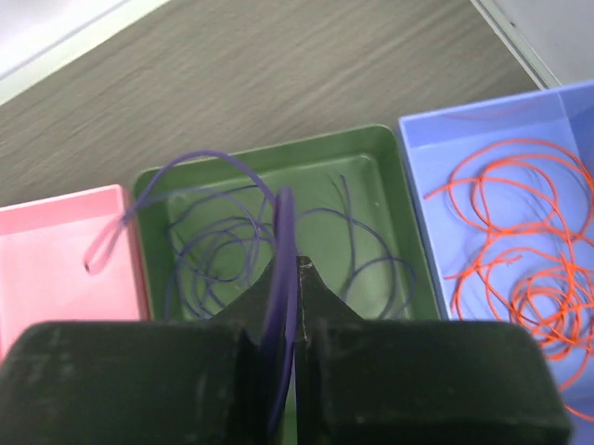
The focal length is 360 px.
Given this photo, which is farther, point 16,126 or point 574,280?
point 16,126

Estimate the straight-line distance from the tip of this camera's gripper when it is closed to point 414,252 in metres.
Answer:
0.130

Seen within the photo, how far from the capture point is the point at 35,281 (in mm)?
290

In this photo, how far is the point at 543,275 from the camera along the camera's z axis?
281 mm

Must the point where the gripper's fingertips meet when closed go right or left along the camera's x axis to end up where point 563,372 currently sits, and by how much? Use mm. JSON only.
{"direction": "right", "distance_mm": 26}

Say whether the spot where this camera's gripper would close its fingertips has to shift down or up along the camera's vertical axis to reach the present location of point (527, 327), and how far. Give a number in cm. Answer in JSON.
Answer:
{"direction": "down", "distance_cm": 6.3}

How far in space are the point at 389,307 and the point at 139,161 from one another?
237 mm

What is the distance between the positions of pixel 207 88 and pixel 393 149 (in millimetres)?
169

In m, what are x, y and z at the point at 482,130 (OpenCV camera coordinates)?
(0.146, -0.073, 0.286)

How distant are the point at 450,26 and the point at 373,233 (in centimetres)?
19.4

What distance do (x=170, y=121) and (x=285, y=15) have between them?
138 mm

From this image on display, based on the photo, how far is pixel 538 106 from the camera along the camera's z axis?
0.832 feet

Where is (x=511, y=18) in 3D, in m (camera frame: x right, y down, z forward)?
(0.203, -0.194, 0.342)

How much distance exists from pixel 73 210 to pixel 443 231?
27.9 cm

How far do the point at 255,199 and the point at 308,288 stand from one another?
0.198 m

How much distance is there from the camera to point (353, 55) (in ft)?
1.022

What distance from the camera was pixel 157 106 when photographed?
310 millimetres

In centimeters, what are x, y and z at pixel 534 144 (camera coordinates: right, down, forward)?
(19.3, -6.4, 29.4)

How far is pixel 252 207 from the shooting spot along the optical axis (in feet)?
0.968

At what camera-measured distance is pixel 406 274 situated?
0.922ft

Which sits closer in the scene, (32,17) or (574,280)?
(574,280)

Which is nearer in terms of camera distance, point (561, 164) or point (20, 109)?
point (561, 164)

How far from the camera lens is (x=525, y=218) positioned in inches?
11.32

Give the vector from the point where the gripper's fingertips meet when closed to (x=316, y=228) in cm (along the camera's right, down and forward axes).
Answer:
(1.7, -1.3, 14.3)

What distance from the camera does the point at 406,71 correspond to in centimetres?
30.9
